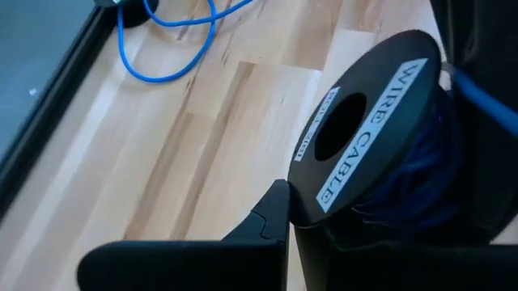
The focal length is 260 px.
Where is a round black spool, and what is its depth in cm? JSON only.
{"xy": [405, 56], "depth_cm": 7.6}
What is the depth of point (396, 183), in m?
0.07
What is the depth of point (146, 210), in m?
0.24
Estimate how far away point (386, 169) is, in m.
0.06
